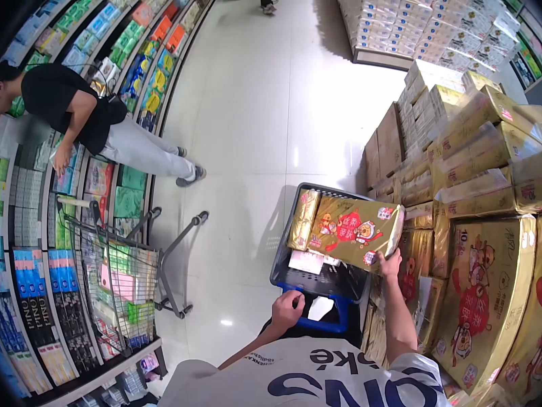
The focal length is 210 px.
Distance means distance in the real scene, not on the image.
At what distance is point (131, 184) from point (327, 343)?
160.3 centimetres

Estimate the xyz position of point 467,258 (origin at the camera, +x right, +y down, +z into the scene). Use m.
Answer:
(0.486, 0.135, 0.330)

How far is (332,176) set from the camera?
1.365 m

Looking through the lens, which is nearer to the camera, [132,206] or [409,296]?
[409,296]

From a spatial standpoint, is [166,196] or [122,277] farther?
[166,196]

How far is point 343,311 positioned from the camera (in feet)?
2.057

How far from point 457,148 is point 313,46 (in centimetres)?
167.9

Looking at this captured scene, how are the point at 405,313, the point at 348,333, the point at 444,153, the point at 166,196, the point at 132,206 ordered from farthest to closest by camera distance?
the point at 166,196 > the point at 132,206 > the point at 348,333 > the point at 444,153 > the point at 405,313

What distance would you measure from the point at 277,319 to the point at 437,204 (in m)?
0.588

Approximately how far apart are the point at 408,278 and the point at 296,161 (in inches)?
40.55

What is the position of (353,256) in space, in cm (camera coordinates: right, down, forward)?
(31.6, 20.4, 74.2)

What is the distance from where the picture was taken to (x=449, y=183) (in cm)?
41.7

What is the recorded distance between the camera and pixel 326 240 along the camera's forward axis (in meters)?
0.883

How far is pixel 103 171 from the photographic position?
109.2 centimetres

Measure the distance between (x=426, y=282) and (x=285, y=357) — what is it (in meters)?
0.475

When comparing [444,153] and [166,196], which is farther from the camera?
[166,196]

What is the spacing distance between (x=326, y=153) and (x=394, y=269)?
3.243 ft

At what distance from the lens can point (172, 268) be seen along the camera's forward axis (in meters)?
1.543

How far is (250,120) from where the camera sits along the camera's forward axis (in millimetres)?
1532

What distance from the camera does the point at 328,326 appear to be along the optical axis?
54.9 centimetres

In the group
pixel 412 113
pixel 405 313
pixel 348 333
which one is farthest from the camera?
pixel 412 113

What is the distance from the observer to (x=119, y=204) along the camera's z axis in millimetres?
1255

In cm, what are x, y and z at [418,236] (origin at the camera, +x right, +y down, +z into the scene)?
(51.3, 11.4, 59.5)
